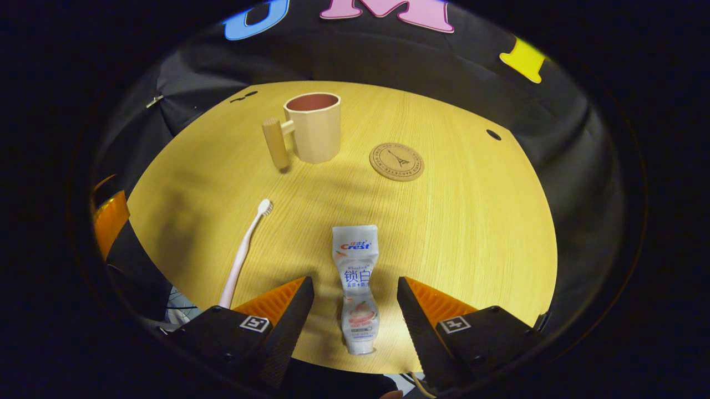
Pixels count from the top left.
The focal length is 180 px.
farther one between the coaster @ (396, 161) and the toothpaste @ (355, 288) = coaster
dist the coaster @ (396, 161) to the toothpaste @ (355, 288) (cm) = 22
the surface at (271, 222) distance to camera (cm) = 21
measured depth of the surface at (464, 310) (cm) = 8
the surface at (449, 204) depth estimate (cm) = 23
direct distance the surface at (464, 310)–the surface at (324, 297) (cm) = 14
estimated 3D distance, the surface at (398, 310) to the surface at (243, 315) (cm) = 15
